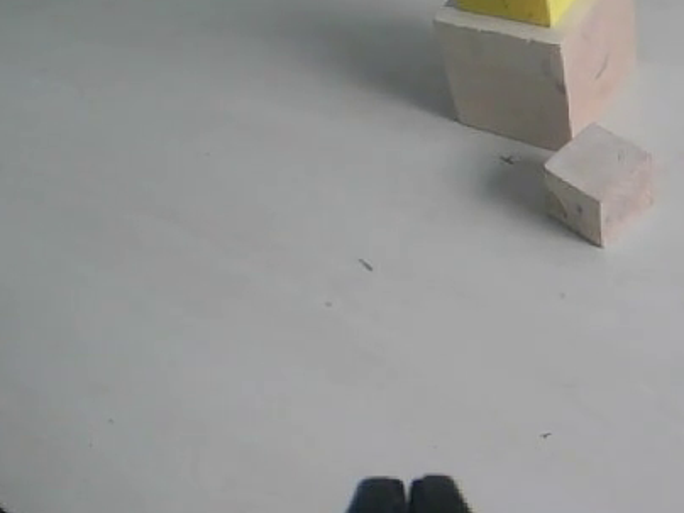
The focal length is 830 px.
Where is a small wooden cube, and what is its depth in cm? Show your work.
Pixel: (600, 175)
Opposite edges: (559, 219), (638, 148)
Apparent size = sqrt((638 - 559)^2 + (219 - 148)^2) = 106 px
Physical size: about 5.5 cm
Depth = focal length * physical size / apparent size = 830 * 5.5 / 106 = 43.1 cm
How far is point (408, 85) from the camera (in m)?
0.56
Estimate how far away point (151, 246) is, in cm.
54.0
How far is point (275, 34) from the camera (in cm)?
63.2
